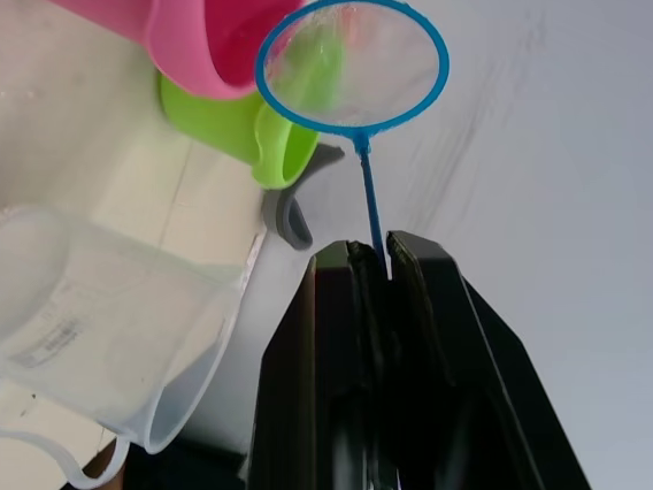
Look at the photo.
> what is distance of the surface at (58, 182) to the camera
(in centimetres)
Looks like 24.4 cm.
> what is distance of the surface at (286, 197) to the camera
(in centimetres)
Looks like 62.1 cm.
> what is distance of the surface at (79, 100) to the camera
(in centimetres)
Looks like 23.6 cm.
